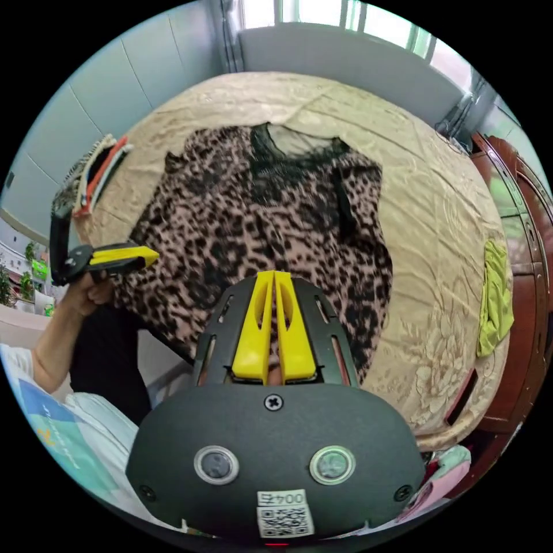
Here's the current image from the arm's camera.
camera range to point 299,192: 16 inches
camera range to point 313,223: 15 inches
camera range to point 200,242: 14 inches
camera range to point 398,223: 15 inches
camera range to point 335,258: 14 inches
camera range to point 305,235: 15 inches
